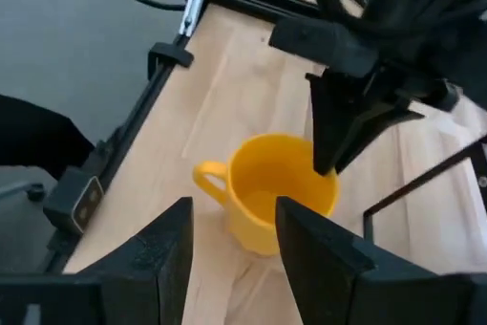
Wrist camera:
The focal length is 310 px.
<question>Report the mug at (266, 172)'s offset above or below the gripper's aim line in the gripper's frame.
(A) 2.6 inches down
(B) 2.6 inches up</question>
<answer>(A)</answer>
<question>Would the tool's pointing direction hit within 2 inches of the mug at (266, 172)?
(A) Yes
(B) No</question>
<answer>(B)</answer>
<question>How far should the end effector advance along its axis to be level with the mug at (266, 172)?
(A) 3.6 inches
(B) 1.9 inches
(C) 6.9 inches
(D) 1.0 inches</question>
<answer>(C)</answer>
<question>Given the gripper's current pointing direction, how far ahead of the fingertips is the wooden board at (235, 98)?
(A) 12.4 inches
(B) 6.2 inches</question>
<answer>(A)</answer>
